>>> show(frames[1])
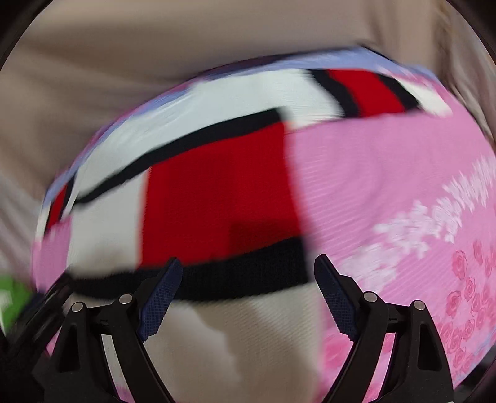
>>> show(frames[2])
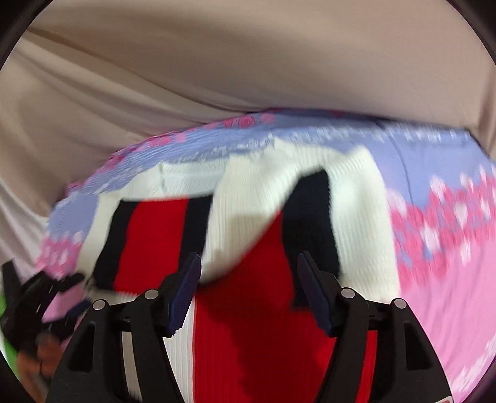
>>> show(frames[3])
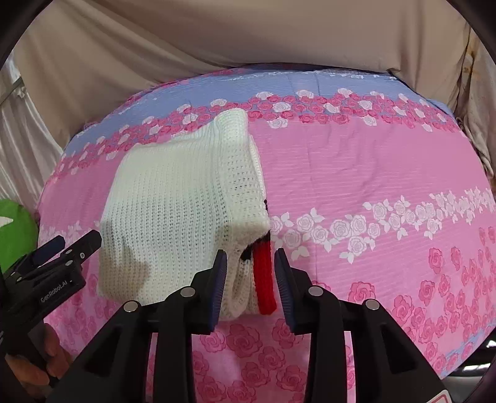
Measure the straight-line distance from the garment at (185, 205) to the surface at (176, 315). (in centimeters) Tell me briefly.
Roughly 14.5cm.

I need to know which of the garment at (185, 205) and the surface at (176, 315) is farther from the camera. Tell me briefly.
The garment at (185, 205) lies farther out.

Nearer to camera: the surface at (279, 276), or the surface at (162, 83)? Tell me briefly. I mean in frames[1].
The nearer one is the surface at (279, 276).

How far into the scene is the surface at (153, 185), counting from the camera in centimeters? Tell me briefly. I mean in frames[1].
Somewhere near 21.6cm.

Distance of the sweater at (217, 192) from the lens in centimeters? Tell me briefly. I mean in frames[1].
18.4cm or so.

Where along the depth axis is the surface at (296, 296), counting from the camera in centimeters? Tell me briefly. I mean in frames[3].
Somewhere near 7.8cm.

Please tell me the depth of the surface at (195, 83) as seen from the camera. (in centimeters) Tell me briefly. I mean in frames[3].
It's roughly 47.2cm from the lens.

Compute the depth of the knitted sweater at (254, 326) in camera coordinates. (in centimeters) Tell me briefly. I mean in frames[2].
It's 14.9cm away.

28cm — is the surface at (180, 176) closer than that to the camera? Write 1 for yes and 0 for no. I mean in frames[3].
1

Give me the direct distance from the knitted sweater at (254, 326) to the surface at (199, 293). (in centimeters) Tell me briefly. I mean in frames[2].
It's about 6.5cm.

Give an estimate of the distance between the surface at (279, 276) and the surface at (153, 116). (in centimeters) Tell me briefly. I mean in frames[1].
~37.1cm

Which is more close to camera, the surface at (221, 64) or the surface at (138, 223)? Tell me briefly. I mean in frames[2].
The surface at (221, 64).

